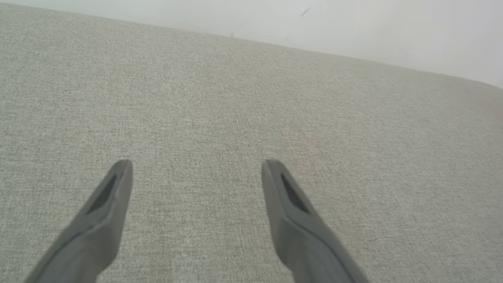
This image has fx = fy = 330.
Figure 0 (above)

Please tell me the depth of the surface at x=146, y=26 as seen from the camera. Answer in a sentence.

Looking through the camera, the surface at x=146, y=26 is about 14.3 inches away.

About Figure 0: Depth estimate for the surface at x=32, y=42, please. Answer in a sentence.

Along the camera's viewing axis, the surface at x=32, y=42 is 10.2 inches out.

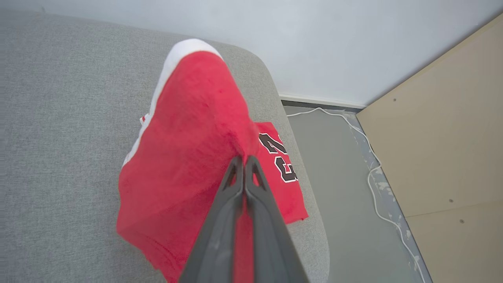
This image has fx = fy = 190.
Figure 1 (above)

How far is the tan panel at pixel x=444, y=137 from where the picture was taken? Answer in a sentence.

Looking through the camera, the tan panel at pixel x=444, y=137 is about 26.8 inches away.

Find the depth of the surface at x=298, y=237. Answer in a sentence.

Relative to the camera, the surface at x=298, y=237 sits at a depth of 10.9 inches.

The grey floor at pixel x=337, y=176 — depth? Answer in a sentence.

The camera is separated from the grey floor at pixel x=337, y=176 by 29.1 inches.

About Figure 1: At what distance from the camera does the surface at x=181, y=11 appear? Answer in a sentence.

The surface at x=181, y=11 has a depth from the camera of 17.1 inches.

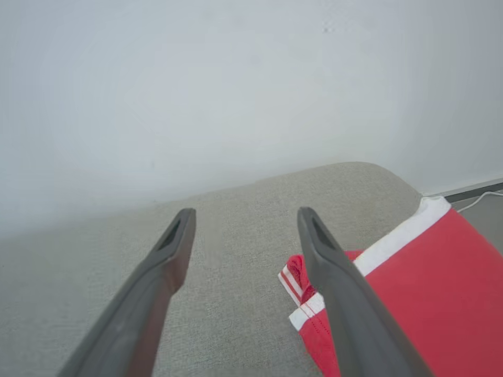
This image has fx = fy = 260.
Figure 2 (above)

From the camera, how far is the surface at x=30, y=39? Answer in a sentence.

In camera coordinates, the surface at x=30, y=39 has a depth of 14.6 inches.

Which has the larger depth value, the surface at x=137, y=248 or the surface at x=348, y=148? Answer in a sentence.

Of the two, the surface at x=137, y=248 and the surface at x=348, y=148, the farther is the surface at x=348, y=148.

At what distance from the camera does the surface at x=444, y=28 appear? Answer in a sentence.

In camera coordinates, the surface at x=444, y=28 has a depth of 18.4 inches.

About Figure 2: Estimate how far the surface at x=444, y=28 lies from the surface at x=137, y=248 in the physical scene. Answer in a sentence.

The surface at x=444, y=28 lies at a distance from the surface at x=137, y=248 of about 25.8 inches.

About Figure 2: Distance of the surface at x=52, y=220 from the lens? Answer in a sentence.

Measured from the camera, the surface at x=52, y=220 is 21.9 inches away.

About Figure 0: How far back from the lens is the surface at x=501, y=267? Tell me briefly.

The depth at the surface at x=501, y=267 is 10.8 inches.

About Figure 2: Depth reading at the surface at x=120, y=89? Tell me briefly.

The depth at the surface at x=120, y=89 is 17.1 inches.

